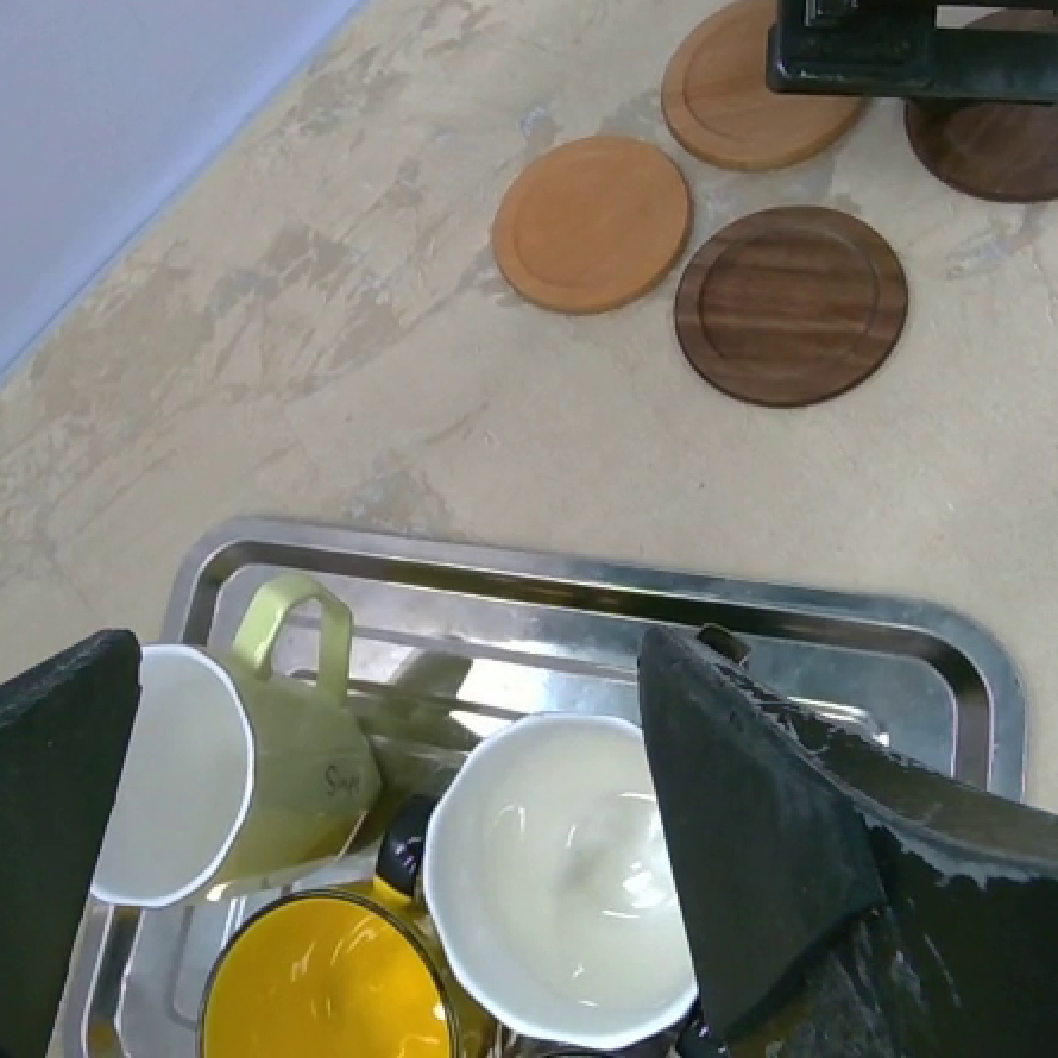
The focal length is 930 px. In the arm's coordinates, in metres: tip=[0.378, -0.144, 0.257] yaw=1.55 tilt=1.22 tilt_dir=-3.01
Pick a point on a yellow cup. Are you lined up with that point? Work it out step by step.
Yellow cup: pixel (334, 973)
Going straight down, the gripper lands at: (575, 733)
Gap right in the image ≈ -0.093 m
Gap up in the image ≈ -0.069 m
Image right, in the arm's axes = (cos(yaw), sin(yaw)) = (cos(1.55), sin(1.55)) = (0.021, 1.000)
Image up, in the arm's axes = (-sin(yaw), cos(yaw)) = (-1.000, 0.021)
Move = gap right × image right + gap up × image up = -0.093 × (0.021, 1.000) + (-0.069) × (-1.000, 0.021) = (0.067, -0.094) m
Goal = tip + move = (0.378, -0.144) + (0.067, -0.094) = (0.445, -0.238) m
Distance to move = √(0.067² + (-0.094)²) = 0.115 m
Lined up (within 0.02 m)? 0.115 ≥ 0.02, so no
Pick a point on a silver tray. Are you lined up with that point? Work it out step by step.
Silver tray: pixel (476, 635)
Going straight down, the gripper lands at: (575, 733)
Gap right in the image ≈ -0.064 m
Gap up in the image ≈ 0.054 m
Image right, in the arm's axes = (cos(yaw), sin(yaw)) = (cos(1.55), sin(1.55)) = (0.021, 1.000)
Image up, in the arm's axes = (-sin(yaw), cos(yaw)) = (-1.000, 0.021)
Move = gap right × image right + gap up × image up = -0.064 × (0.021, 1.000) + 0.054 × (-1.000, 0.021) = (-0.055, -0.063) m
Goal = tip + move = (0.378, -0.144) + (-0.055, -0.063) = (0.323, -0.207) m
Distance to move = √((-0.055)² + (-0.063)²) = 0.084 m
Lined up (within 0.02 m)? 0.084 ≥ 0.02, so no
